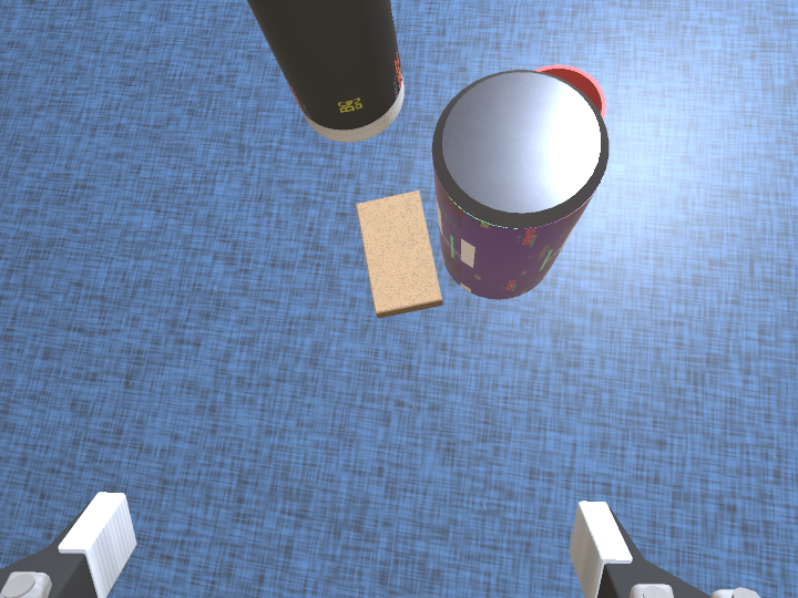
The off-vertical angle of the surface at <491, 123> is 90°.
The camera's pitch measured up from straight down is 15°.
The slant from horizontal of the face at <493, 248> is 90°.
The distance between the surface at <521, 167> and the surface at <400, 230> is 12 centimeters.
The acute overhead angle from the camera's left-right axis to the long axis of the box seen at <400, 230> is 79°.
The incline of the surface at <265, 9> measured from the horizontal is 89°.
